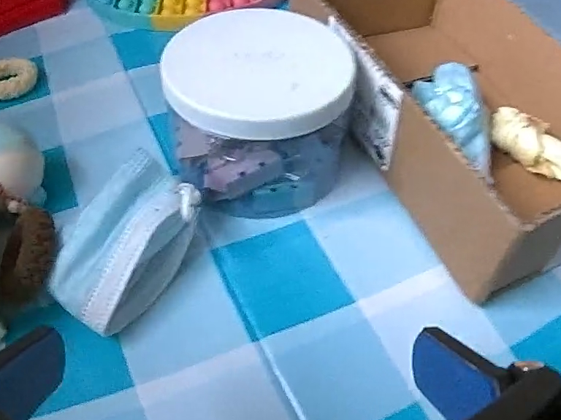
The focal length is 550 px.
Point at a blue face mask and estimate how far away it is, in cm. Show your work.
Pixel: (128, 249)
Opposite edges: (67, 311), (179, 182)
Size in the image = sqrt((179 - 67)^2 + (311 - 182)^2) = 171 px
Actual size: about 8.2 cm
Distance = focal length * actual size / size in the image = 550 * 8.2 / 171 = 26.4 cm
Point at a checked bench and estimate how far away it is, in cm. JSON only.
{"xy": [304, 334], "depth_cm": 24.6}
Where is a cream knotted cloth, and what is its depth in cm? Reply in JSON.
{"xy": [537, 150], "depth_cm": 28.5}
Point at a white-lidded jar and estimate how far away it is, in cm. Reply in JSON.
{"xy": [258, 111], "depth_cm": 24.3}
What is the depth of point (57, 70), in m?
0.39
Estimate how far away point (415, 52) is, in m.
0.38
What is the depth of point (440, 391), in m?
0.12
